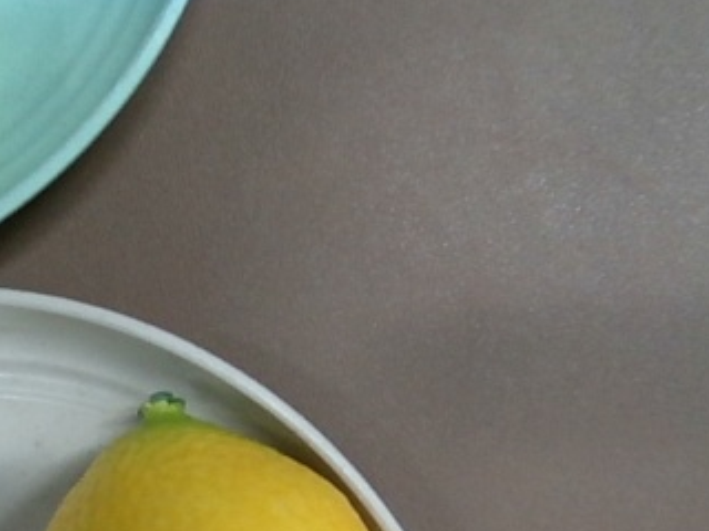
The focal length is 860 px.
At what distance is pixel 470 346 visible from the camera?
182 mm

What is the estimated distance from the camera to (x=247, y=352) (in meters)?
0.178

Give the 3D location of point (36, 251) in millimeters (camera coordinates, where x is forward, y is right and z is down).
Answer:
(177, -67, -3)

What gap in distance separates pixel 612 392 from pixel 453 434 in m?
0.035

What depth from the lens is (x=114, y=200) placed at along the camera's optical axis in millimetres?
179

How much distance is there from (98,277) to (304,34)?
0.220 ft

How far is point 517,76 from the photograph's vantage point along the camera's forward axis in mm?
189

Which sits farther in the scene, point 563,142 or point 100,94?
point 563,142

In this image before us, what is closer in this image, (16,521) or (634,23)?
(16,521)

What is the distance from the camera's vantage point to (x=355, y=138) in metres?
0.185

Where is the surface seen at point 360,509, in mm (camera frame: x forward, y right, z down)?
(156, 1, 45)

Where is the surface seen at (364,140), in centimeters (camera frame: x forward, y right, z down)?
(18.5, 0.2, -2.6)

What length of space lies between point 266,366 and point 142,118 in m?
0.058

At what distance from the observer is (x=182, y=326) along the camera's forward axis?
178 millimetres

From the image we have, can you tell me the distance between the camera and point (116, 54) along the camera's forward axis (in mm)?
164

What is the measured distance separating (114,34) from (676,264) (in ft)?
0.406

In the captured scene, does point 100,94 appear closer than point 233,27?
Yes

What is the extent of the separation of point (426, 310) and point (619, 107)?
0.194 feet

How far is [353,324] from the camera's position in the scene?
7.11 inches

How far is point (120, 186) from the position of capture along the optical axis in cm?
18.0

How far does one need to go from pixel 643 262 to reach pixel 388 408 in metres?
0.062
